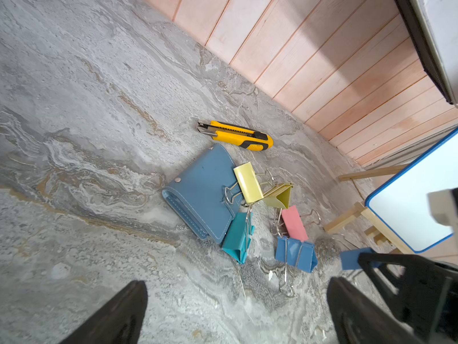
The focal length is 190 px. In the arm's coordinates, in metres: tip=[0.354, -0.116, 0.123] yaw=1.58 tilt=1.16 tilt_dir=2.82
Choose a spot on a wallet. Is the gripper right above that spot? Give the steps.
Wallet: at (202, 190)
Going straight down, the gripper lands at: (162, 296)
Gap right in the image ~ 0.016 m
Gap up in the image ~ 0.093 m
Image right, in the arm's axes = (cos(yaw), sin(yaw)) = (cos(1.58), sin(1.58)) = (-0.009, 1.000)
Image up, in the arm's axes = (-sin(yaw), cos(yaw)) = (-1.000, -0.009)
Move = gap right * image right + gap up * image up = 0.016 * (-0.009, 1.000) + 0.093 * (-1.000, -0.009) = (-0.093, 0.015) m
Goal = tip + move = (0.354, -0.116) + (-0.093, 0.015) = (0.261, -0.101) m
Length of the move = sqrt((-0.093)**2 + 0.015**2) = 0.094 m
Lined up (within 0.02 m)? 0.094 >= 0.02, so no
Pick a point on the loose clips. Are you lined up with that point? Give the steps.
Loose clips: at (248, 186)
Going straight down, the gripper lands at: (162, 296)
Gap right in the image ~ 0.079 m
Gap up in the image ~ 0.117 m
Image right, in the arm's axes = (cos(yaw), sin(yaw)) = (cos(1.58), sin(1.58)) = (-0.009, 1.000)
Image up, in the arm's axes = (-sin(yaw), cos(yaw)) = (-1.000, -0.009)
Move = gap right * image right + gap up * image up = 0.079 * (-0.009, 1.000) + 0.117 * (-1.000, -0.009) = (-0.118, 0.078) m
Goal = tip + move = (0.354, -0.116) + (-0.118, 0.078) = (0.236, -0.038) m
Length of the move = sqrt((-0.118)**2 + 0.078**2) = 0.141 m
Lined up (within 0.02 m)? 0.141 >= 0.02, so no
